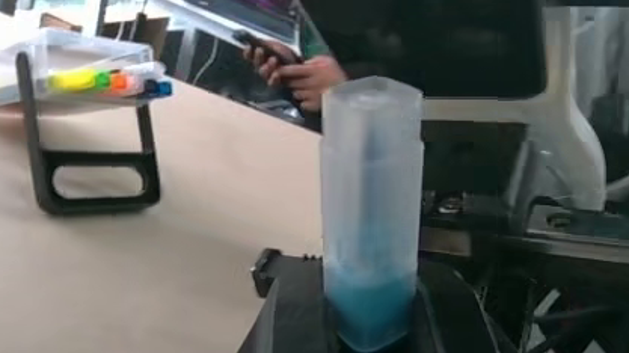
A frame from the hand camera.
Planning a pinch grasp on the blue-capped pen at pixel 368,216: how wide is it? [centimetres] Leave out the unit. 1.2
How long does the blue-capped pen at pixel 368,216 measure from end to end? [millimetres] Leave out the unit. 33
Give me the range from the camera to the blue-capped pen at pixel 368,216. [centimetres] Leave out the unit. 7.0
